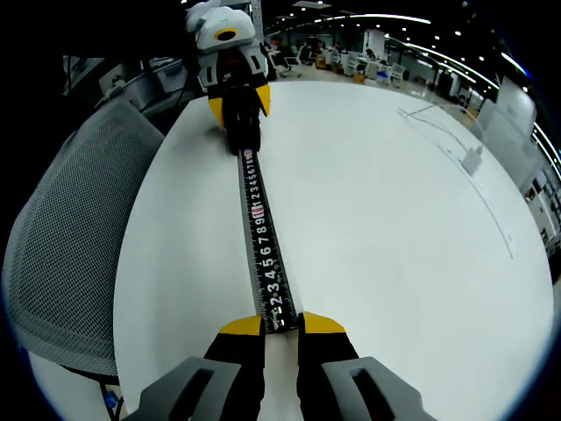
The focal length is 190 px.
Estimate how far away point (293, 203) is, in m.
0.183
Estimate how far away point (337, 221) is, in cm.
17.0
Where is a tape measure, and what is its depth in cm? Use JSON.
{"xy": [275, 303], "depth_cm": 11.9}
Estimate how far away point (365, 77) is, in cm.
269.4
